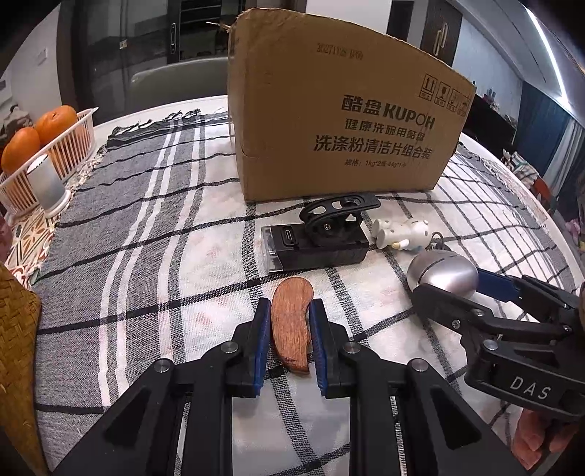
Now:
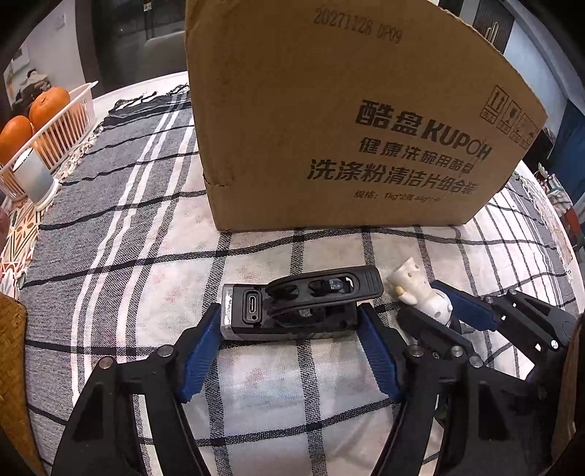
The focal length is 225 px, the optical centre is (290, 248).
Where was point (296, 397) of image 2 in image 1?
[338, 312]
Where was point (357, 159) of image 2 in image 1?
[344, 134]
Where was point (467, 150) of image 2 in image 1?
[416, 122]
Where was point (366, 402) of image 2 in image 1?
[396, 312]
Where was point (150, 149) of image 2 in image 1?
[164, 158]
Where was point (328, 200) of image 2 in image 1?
[327, 168]
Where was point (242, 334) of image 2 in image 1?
[283, 260]
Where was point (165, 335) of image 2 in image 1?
[209, 282]
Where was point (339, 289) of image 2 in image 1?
[352, 202]
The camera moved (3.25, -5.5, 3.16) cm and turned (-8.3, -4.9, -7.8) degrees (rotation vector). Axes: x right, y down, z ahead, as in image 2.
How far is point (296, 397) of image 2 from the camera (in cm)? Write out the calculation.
In image 1: (338, 312)
Lens distortion: too large to triangulate
Depth ≈ 10.1 cm
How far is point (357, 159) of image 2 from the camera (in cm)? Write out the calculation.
In image 1: (344, 134)
Lens distortion: too large to triangulate
Depth ≈ 10.0 cm
